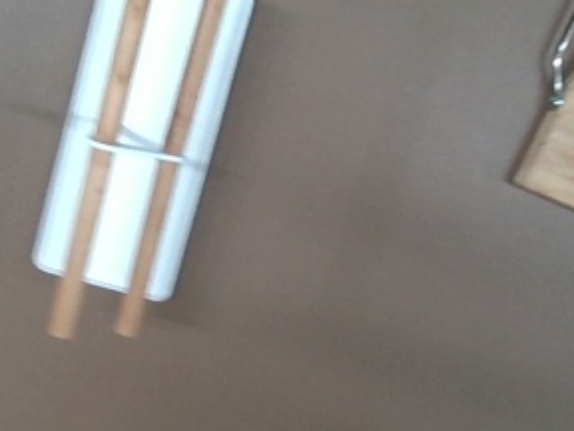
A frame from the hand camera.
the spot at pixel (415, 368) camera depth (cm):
63.4
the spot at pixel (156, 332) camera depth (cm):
60.0
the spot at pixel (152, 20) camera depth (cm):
53.8
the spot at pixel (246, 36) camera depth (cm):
56.7
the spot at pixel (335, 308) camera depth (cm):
61.6
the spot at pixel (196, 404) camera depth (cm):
61.5
